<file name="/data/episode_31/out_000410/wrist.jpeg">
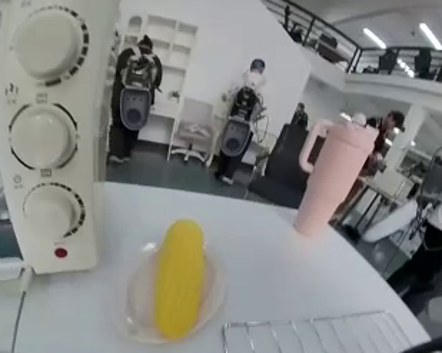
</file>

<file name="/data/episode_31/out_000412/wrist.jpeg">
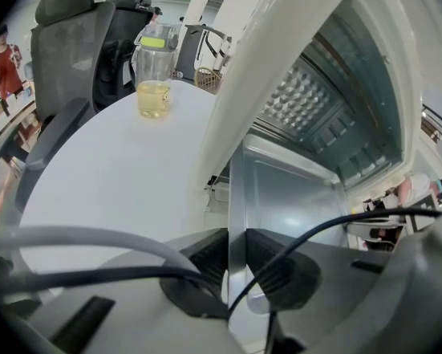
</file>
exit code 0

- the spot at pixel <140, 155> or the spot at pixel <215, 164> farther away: The spot at pixel <140, 155>
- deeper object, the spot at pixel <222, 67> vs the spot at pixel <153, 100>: The spot at pixel <222, 67>
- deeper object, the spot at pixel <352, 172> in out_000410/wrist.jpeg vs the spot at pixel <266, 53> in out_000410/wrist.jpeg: The spot at pixel <266, 53> in out_000410/wrist.jpeg
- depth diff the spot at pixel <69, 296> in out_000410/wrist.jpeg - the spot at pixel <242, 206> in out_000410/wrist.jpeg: -32 cm
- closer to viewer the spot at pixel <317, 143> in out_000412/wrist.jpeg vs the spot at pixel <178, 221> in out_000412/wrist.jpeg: The spot at pixel <178, 221> in out_000412/wrist.jpeg
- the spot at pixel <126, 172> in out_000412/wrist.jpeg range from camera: 15 cm
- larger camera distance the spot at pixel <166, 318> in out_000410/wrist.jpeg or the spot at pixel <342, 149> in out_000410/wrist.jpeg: The spot at pixel <342, 149> in out_000410/wrist.jpeg
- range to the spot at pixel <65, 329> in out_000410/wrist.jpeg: 14 cm
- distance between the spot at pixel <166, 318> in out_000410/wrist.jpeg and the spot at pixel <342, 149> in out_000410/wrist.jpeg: 40 cm
